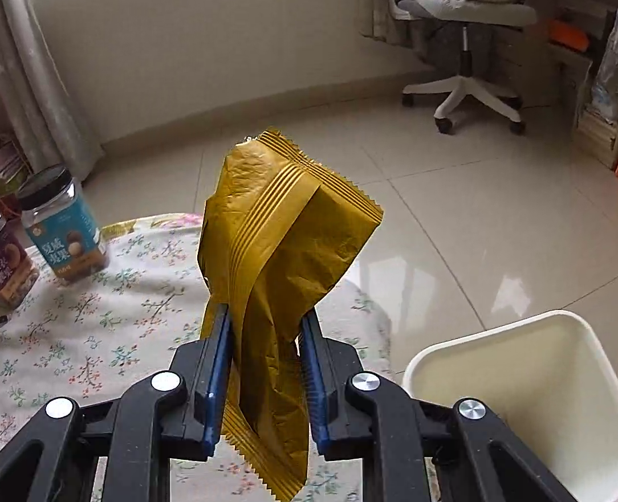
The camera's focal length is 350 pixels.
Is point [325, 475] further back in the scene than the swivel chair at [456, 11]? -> No.
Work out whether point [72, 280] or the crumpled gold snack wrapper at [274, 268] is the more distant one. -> Point [72, 280].
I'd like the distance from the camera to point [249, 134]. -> Approximately 1425 millimetres.
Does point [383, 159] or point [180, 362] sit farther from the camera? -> Point [383, 159].
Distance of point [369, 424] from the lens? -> Approximately 72 millimetres.
